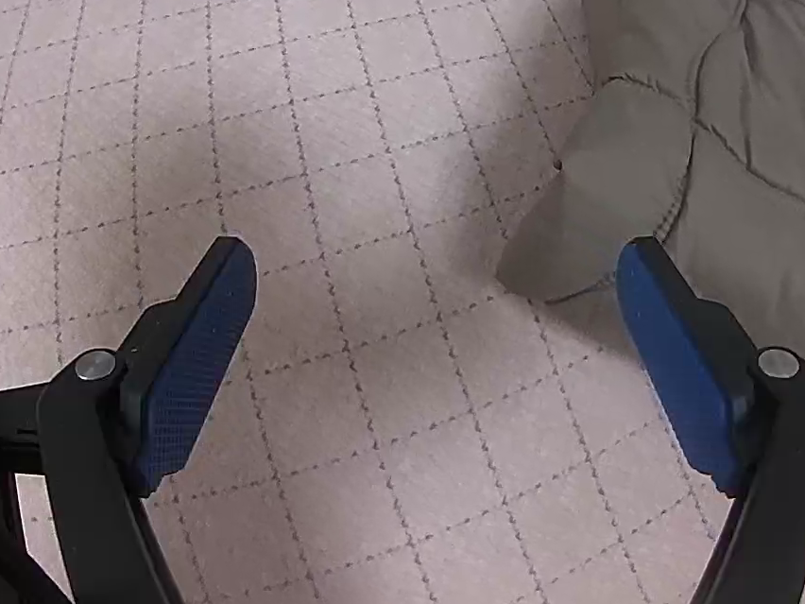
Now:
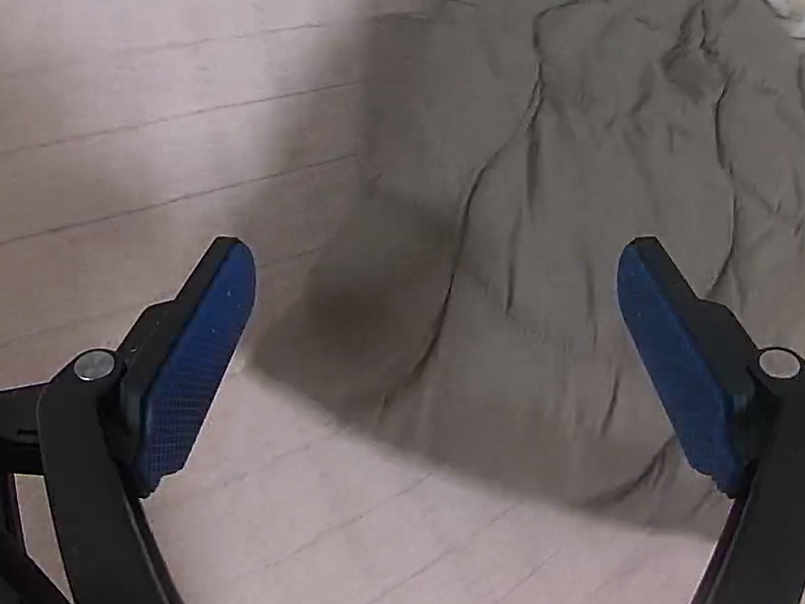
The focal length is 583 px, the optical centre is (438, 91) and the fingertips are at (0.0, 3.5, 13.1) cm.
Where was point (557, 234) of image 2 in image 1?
[784, 105]
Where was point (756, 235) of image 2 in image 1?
out of view
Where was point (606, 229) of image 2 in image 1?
out of view
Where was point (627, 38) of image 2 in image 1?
out of view
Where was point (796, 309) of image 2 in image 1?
out of view
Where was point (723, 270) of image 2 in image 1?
out of view
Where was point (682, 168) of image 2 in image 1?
out of view
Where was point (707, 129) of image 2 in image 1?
out of view
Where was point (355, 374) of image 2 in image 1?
[598, 289]
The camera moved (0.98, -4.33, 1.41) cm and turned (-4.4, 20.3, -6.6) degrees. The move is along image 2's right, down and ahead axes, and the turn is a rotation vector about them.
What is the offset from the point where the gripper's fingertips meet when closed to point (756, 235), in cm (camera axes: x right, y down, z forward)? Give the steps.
Same point in image 1: out of view, so can't triangulate
Estimated depth ≈ 21.1 cm
Right of the camera ≈ 13.2 cm
Down from the camera ≈ 6.0 cm
Offset = (right, down, depth) − fingertips = (13.2, 6.0, 21.1) − (0.0, 3.5, 13.1) = (13.2, 2.5, 8.0) cm
Would the fingertips close on that exact spot? no
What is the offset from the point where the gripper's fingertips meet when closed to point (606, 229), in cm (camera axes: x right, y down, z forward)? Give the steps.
Same point in image 1: out of view, so can't triangulate
Estimated depth ≈ 19.3 cm
Right of the camera ≈ 5.8 cm
Down from the camera ≈ 4.8 cm
Offset = (right, down, depth) − fingertips = (5.8, 4.8, 19.3) − (0.0, 3.5, 13.1) = (5.8, 1.3, 6.2) cm
Would the fingertips close on that exact spot? no
